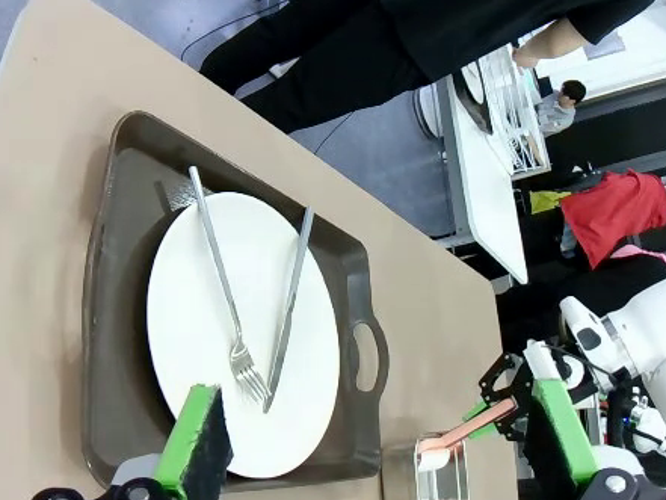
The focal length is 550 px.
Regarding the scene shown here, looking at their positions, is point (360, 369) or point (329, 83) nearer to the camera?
point (360, 369)

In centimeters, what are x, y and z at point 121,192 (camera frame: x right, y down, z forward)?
(-16.8, -4.5, 41.3)

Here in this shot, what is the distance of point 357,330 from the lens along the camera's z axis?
680 mm

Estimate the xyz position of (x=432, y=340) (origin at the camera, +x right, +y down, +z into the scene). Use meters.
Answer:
(0.163, 0.149, 0.882)

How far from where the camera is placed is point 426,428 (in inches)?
30.98

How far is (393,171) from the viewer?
2.886 metres

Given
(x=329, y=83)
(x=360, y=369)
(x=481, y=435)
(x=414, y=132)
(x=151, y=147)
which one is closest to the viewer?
(x=151, y=147)

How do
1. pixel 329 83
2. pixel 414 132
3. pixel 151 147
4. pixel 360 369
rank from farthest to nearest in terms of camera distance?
pixel 414 132, pixel 329 83, pixel 360 369, pixel 151 147

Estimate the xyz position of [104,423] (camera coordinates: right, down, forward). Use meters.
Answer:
(-0.162, 0.122, 0.351)

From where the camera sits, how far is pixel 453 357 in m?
0.953

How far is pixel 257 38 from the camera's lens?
4.702ft

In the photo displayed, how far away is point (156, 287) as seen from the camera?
398 millimetres

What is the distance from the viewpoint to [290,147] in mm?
645

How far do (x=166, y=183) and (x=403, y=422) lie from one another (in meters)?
0.469

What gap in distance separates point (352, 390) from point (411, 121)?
113.70 inches

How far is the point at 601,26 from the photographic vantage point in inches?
41.81

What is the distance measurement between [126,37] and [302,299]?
311 millimetres

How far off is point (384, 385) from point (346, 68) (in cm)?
79.8

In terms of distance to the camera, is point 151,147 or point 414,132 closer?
point 151,147

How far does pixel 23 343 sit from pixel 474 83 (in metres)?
1.576

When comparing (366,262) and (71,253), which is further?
(366,262)

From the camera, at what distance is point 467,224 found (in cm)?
137.5

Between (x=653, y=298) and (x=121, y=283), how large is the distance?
22.72 inches
